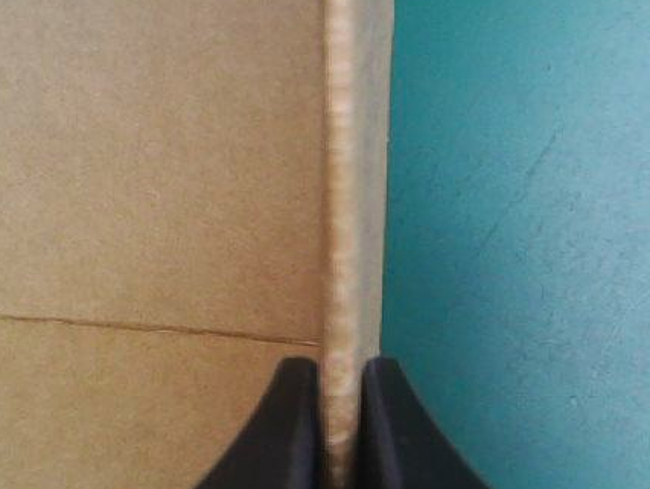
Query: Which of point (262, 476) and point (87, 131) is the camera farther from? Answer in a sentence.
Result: From the camera's viewpoint, the farther of point (262, 476) and point (87, 131) is point (87, 131).
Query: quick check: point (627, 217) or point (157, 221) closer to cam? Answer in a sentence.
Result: In the depth comparison of point (627, 217) and point (157, 221), the closer one is point (157, 221).
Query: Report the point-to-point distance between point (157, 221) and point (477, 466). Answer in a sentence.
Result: The straight-line distance between point (157, 221) and point (477, 466) is 234 mm.
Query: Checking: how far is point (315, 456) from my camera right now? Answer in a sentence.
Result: The photo places point (315, 456) at a depth of 98 mm.
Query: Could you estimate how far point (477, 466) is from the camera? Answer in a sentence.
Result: The distance from the camera to point (477, 466) is 362 mm.
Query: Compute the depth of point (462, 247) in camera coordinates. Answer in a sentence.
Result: Relative to the camera, point (462, 247) sits at a depth of 388 mm.
